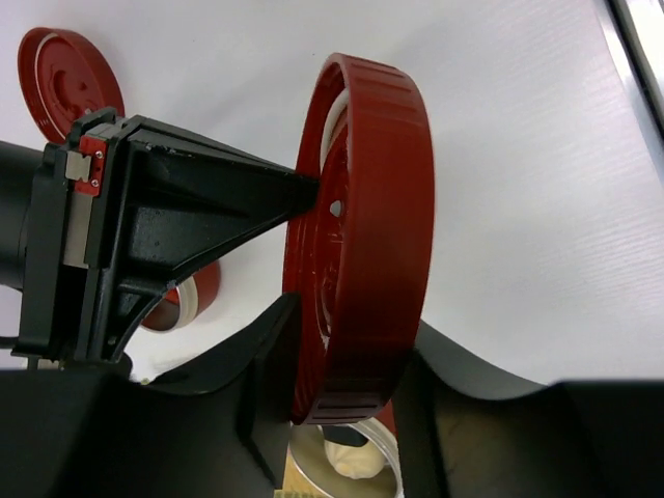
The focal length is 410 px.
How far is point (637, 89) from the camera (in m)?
0.203
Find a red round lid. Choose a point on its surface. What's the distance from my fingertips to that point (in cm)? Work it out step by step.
Where the fingertips would meet: at (339, 301), depth ≈ 14.9 cm
Red round lid: at (363, 229), depth ≈ 8.9 cm
Forward = object depth - fingertip depth = 8.9 - 14.9 = -6.0 cm
Right of the fingertips ≈ 0.5 cm
Down from the fingertips ≈ -2.3 cm
Total distance = √(forward² + right² + down²) = √((-6.0)² + 0.5² + (-2.3)²) = 6.4 cm
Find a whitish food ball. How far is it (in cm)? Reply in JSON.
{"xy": [358, 459], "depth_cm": 35.6}
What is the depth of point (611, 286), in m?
0.246
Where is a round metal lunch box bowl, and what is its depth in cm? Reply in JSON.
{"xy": [386, 447], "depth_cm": 32.0}
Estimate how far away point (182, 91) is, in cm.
32.9
